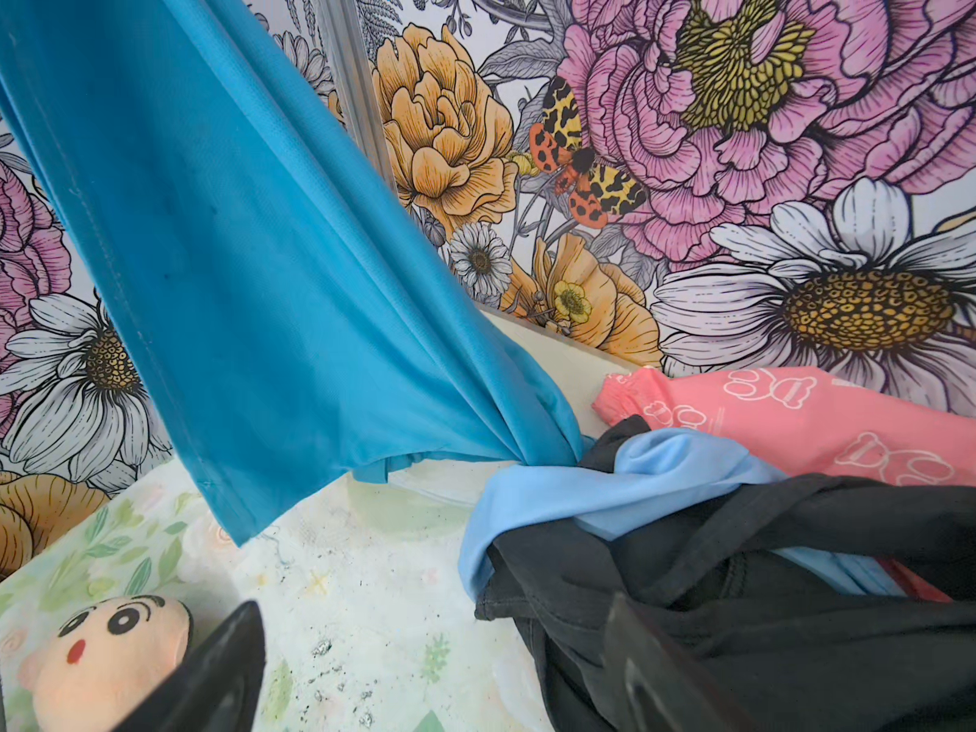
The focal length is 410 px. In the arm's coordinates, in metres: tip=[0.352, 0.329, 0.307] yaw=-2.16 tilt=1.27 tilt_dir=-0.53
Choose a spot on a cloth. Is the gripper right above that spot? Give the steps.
Cloth: pixel (899, 443)
Going straight down, the gripper lands: below the picture
Offset right in the picture ≈ 0.338 m
Offset up in the picture ≈ 0.167 m
Picture right, in the arm's axes = (cos(yaw), sin(yaw)) = (cos(-2.16), sin(-2.16)) = (-0.556, -0.831)
Picture up, in the arm's axes = (-sin(yaw), cos(yaw)) = (0.831, -0.556)
Move = offset right · picture right + offset up · picture up = 0.338 · (-0.556, -0.831) + 0.167 · (0.831, -0.556) = (-0.049, -0.374) m
Target = tip + move = (0.352, 0.329) + (-0.049, -0.374) = (0.303, -0.045) m
Length of the move = √((-0.049)² + (-0.374)²) = 0.377 m
Lined up (within 0.02 m)? 0.377 ≥ 0.02, so no
